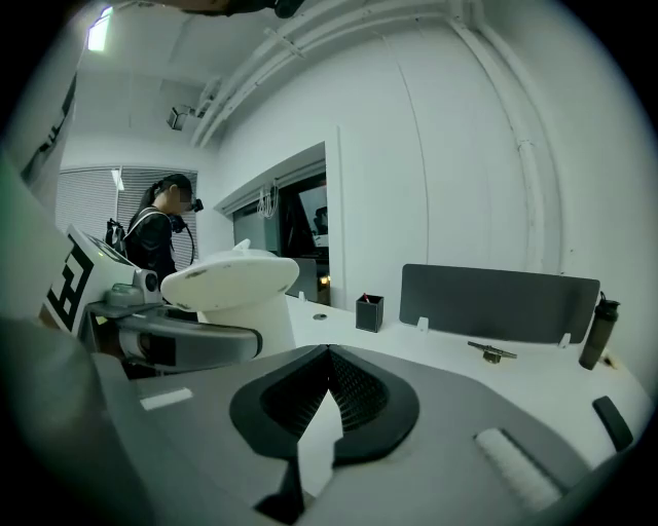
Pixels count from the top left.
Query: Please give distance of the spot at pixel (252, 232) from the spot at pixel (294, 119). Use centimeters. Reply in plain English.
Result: Measured point to point, the spot at pixel (252, 232) and the spot at pixel (294, 119) are 146.8 centimeters apart.
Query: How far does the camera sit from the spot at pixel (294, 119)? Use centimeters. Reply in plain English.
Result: The z-distance from the camera to the spot at pixel (294, 119) is 97.1 centimeters.
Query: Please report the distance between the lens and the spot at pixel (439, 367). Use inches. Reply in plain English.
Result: The camera is separated from the spot at pixel (439, 367) by 12.5 inches.
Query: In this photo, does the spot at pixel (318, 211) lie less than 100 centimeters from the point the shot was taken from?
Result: No.
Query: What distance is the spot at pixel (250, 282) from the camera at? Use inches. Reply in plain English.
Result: The estimated depth of the spot at pixel (250, 282) from the camera is 3.9 inches.
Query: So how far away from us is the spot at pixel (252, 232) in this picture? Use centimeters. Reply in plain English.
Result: The range from the camera to the spot at pixel (252, 232) is 197.6 centimeters.
